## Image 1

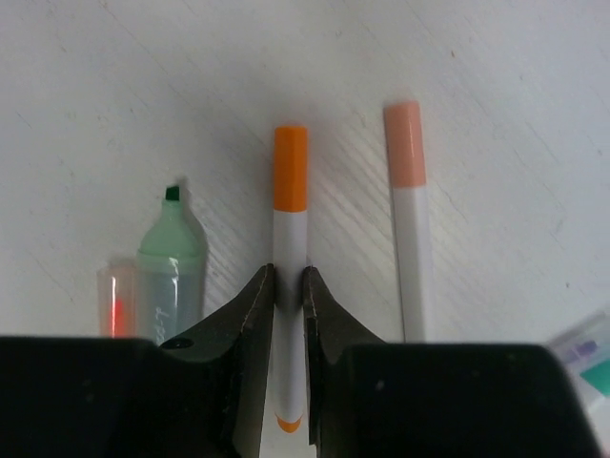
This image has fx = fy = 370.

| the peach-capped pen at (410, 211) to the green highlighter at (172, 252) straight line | 92 millimeters. |
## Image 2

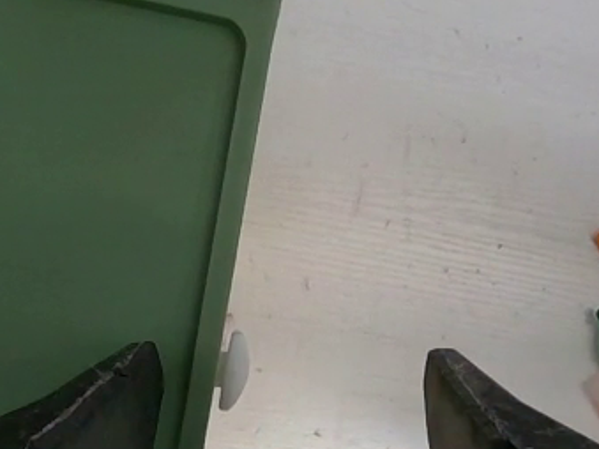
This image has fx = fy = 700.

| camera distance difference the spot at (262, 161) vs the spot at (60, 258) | 220 millimeters. |
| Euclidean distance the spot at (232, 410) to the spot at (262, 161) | 134 millimeters. |
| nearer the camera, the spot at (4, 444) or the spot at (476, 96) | The spot at (4, 444). |
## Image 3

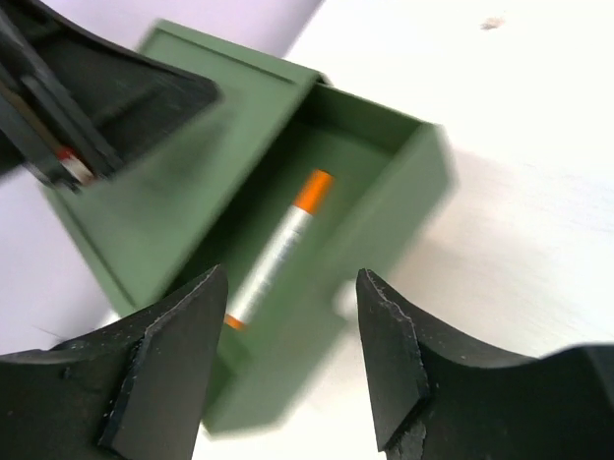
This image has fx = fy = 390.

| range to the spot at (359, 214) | 185 millimeters. |
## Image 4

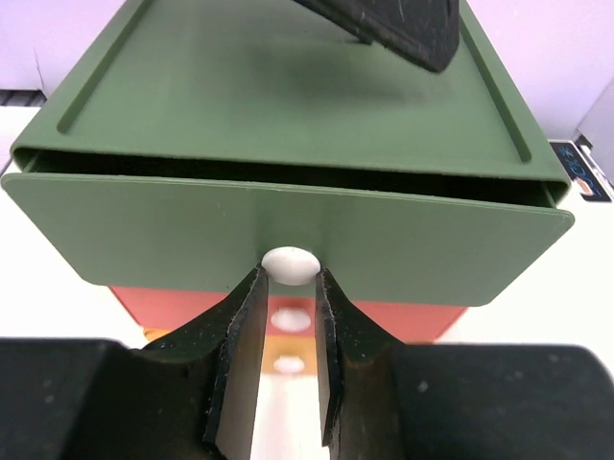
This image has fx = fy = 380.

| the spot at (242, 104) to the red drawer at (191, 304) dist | 103 millimeters. |
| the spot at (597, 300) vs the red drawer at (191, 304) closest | The red drawer at (191, 304). |
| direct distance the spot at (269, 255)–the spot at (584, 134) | 576 millimeters. |
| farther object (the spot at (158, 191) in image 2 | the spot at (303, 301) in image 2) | The spot at (303, 301) in image 2. |
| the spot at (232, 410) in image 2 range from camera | 364 millimeters. |
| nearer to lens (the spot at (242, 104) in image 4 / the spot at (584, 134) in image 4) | The spot at (242, 104) in image 4. |
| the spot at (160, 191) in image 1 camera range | 143 millimeters. |
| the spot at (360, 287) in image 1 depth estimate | 153 millimeters. |
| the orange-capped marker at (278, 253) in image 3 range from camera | 266 millimeters. |
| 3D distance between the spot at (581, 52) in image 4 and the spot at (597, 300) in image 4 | 314 millimeters. |
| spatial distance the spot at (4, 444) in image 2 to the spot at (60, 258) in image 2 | 71 millimeters. |
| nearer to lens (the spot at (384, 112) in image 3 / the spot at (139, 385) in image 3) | The spot at (139, 385) in image 3. |
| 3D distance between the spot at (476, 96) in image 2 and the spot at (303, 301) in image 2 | 150 millimeters. |
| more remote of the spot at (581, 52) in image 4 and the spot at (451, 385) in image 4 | The spot at (581, 52) in image 4. |
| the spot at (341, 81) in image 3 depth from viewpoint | 510 millimeters. |
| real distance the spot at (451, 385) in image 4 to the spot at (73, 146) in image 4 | 133 millimeters. |
